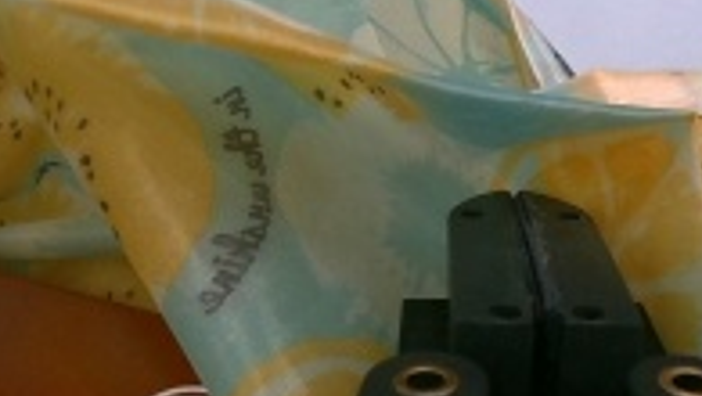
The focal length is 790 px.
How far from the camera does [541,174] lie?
3.86 inches

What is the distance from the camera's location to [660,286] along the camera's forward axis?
86mm

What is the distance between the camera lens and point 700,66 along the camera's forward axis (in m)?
0.223

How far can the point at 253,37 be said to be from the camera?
9.1cm

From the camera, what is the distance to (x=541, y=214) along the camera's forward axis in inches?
3.71

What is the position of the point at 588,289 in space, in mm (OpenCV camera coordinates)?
(25, 10, 79)

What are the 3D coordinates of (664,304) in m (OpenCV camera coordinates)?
(0.036, 0.012, 0.085)

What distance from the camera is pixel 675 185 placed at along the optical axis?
0.281 ft

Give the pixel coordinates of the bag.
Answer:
(225, 70)

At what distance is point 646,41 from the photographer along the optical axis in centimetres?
23.0

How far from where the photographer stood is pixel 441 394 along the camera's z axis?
0.222 ft
